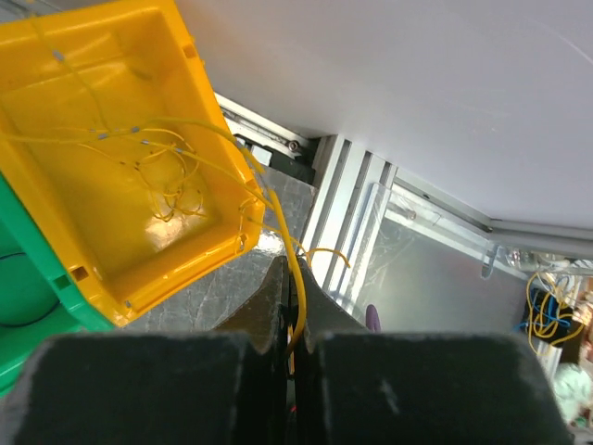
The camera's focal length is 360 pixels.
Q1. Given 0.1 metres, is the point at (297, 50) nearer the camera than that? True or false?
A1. False

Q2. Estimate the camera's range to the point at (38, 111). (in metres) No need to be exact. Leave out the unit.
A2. 0.24

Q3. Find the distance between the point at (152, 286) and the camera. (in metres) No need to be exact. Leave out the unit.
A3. 0.25

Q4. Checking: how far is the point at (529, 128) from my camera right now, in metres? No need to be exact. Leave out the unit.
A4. 0.23

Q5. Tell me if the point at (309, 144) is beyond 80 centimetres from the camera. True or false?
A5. False

